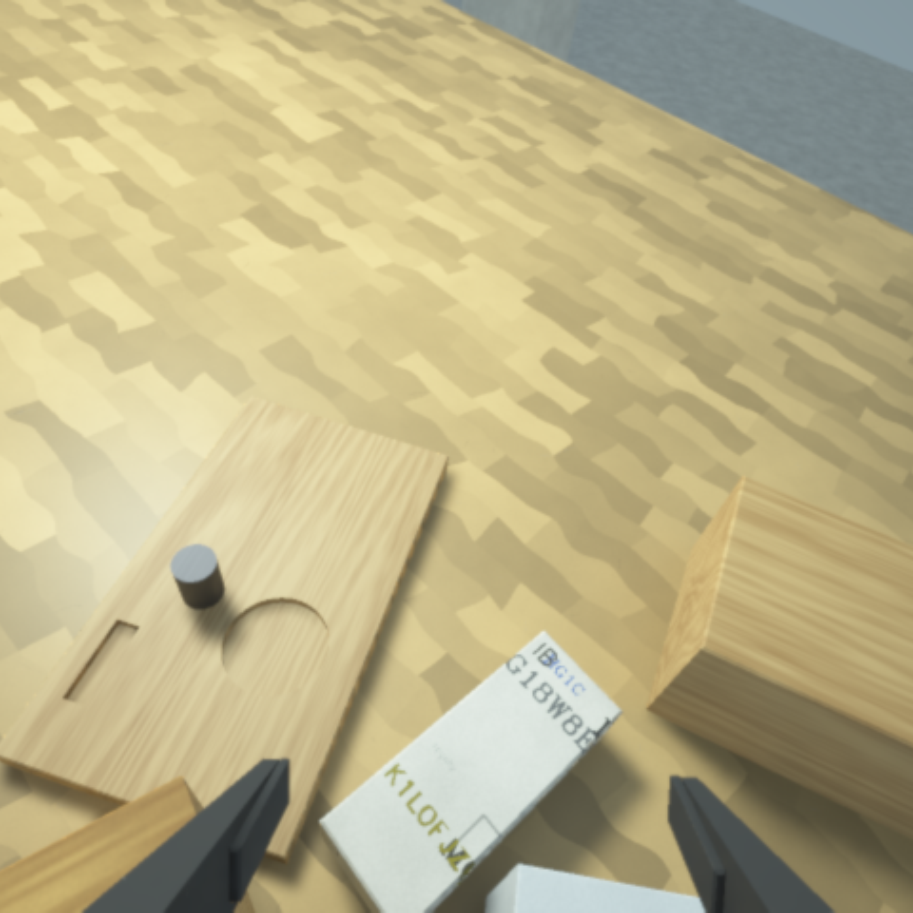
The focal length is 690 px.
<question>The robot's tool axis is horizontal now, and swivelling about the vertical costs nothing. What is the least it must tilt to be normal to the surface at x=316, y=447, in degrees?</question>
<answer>approx. 90 deg</answer>
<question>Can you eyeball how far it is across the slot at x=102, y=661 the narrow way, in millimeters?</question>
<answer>approx. 8 millimeters</answer>
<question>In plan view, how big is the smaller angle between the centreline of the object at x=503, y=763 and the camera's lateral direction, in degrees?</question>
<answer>approx. 41 deg</answer>
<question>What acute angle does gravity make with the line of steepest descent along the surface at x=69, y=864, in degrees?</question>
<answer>approx. 90 deg</answer>
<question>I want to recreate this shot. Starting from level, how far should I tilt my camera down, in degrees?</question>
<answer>approx. 50 deg</answer>
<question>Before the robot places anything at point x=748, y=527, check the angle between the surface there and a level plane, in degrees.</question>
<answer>approx. 0 deg</answer>
